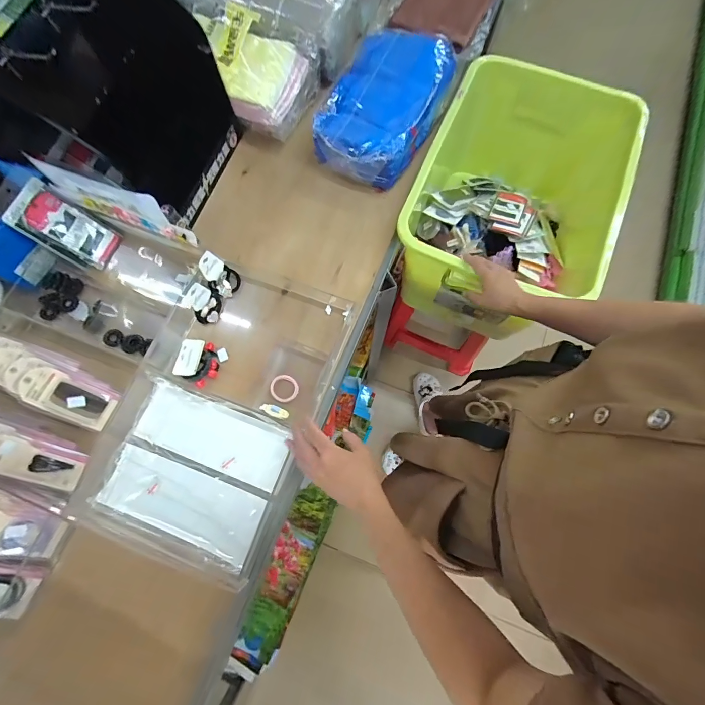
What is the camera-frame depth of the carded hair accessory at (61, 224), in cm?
65.0
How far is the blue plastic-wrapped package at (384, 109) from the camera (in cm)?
74.2
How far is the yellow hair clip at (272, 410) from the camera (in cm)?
60.6
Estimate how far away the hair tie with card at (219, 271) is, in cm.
66.5
